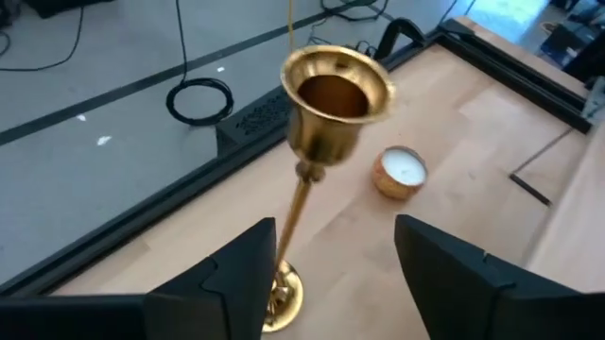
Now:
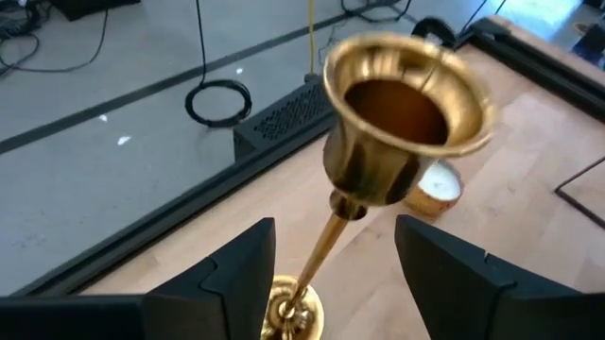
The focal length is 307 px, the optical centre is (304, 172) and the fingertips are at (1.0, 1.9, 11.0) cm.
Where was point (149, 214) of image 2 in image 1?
[136, 206]
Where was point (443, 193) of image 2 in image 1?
[410, 179]
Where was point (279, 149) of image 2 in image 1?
[260, 143]
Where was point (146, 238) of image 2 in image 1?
[134, 227]
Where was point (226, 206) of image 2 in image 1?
[211, 195]
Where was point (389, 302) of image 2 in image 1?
[362, 279]
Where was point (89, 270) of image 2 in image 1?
[80, 258]
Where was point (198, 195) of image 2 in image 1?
[184, 185]
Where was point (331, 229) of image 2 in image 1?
[299, 196]
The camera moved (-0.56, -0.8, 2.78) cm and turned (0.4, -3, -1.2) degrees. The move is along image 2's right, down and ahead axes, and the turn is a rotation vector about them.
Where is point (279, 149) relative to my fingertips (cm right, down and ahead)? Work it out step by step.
Same point in image 1: (260, 143)
Lens distortion: small
Corrected for the turn = (260, 143) rotated by (-0.4, 3, 1.2) degrees = (277, 145)
Parallax in y = 145 − 149 = -4 px, too small to triangulate
Depth ≈ 33.1 cm
Right of the camera = (x − centre x) × depth ÷ focal length = (279 − 304) × 33.1 ÷ 307 = -2.7 cm
Down from the camera = (y − centre y) × depth ÷ focal length = (149 − 172) × 33.1 ÷ 307 = -2.5 cm
From the fingertips = (right, down, depth) − fingertips = (-2.7, -2.5, 33.1) − (1.0, 1.9, 11.0) = (-3.7, -4.4, 22.1) cm
Between the fingers? no
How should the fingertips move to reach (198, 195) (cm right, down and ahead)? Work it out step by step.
Same point in image 1: (184, 185)
Lens distortion: small
Corrected for the turn = (184, 185) rotated by (-0.4, 3, 1.2) degrees = (202, 185)
Parallax in y = 185 − 195 = -10 px
Pixels from centre = 185 − 172 = 13 px
Depth = (focal length × move down − pixels from centre × move ahead) ÷ parallax = (307 × (-0.8) − 13 × 2.78) ÷ (-10) = (-245.6 − 36.14) ÷ (-10) = -281.74 ÷ (-10) = 28.2 cm
Right of the camera = (x − centre x) × depth ÷ focal length = (198 − 304) × 28.2 ÷ 307 = -9.7 cm
Down from the camera = (y − centre y) × depth ÷ focal length = (195 − 172) × 28.2 ÷ 307 = 2.1 cm
From the fingertips = (right, down, depth) − fingertips = (-9.7, 2.1, 28.2) − (1.0, 1.9, 11.0) = (-10.7, 0.2, 17.2) cm
Between the fingers? no
